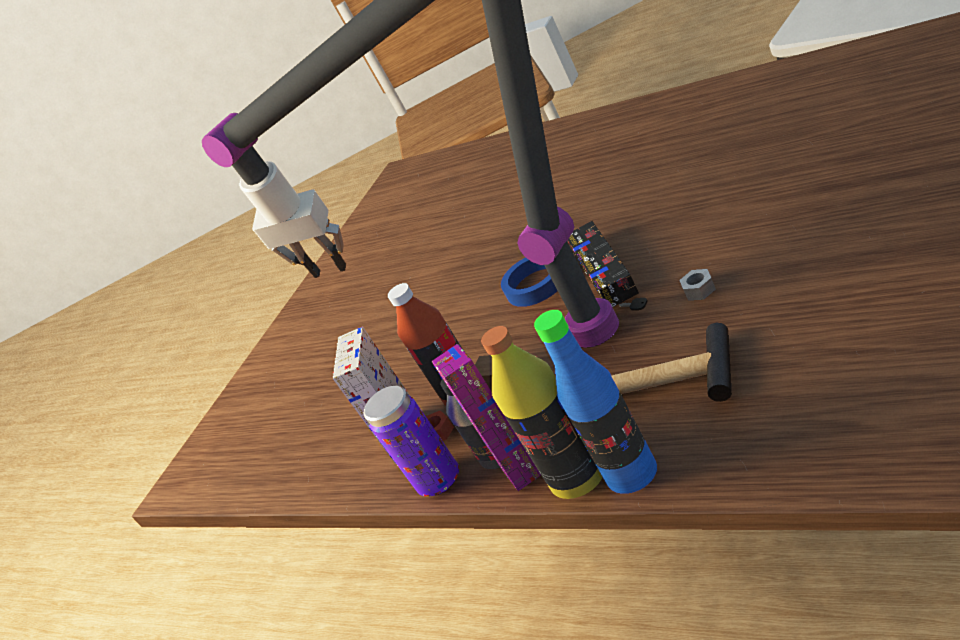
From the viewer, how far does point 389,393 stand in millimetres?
1137

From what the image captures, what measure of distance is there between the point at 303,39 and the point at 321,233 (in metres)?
2.699

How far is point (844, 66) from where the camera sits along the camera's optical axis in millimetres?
1533

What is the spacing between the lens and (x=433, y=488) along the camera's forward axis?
1168mm

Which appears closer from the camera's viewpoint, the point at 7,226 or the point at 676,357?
the point at 676,357

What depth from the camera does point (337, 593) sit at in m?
2.057

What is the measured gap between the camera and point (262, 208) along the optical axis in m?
1.372

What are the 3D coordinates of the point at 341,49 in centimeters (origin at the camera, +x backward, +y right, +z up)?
(-109.0, -15.9, 31.0)

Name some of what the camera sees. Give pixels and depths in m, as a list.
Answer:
- bottle [539,416]: 1.002 m
- nut [697,284]: 1.234 m

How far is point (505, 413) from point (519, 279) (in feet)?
1.615

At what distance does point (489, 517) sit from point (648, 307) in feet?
1.203

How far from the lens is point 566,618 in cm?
172.9

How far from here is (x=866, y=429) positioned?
37.73 inches

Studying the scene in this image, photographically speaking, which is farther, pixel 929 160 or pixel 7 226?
pixel 7 226

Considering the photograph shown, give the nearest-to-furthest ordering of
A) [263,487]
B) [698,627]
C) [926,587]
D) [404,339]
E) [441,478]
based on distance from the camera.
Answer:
[441,478]
[404,339]
[263,487]
[926,587]
[698,627]

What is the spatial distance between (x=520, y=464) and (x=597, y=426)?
0.155 meters

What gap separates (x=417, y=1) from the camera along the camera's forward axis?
1004 millimetres

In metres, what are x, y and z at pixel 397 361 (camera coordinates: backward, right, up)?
(-1.467, -0.127, -0.064)
